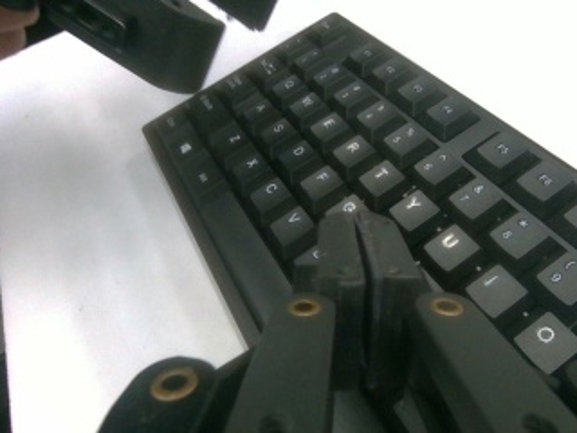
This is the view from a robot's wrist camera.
Input: What is the depth value of the keyboard at (440, 154)?
Output: about 0.145 metres
Input: In this picture, how far from the camera is the spot at (466, 244)?
Output: about 0.124 metres
Input: i need the depth for the spot at (305, 336)
Output: about 0.061 metres
Input: distance from the keyboard at (440, 154) to the spot at (69, 396)?
Output: about 0.170 metres
Input: What's the range from the camera to the spot at (464, 161)?
Output: about 0.144 metres
Input: Is the spot at (309, 327) less than 0.05 metres out from the lens? Yes or no?
Output: no
Input: If you measured straight from the spot at (128, 367) to the spot at (466, 244) with a ruler, what would you get?
Output: about 0.133 metres
Input: Which has the larger depth value, the spot at (128, 367) or the spot at (404, 304)?
Output: the spot at (128, 367)
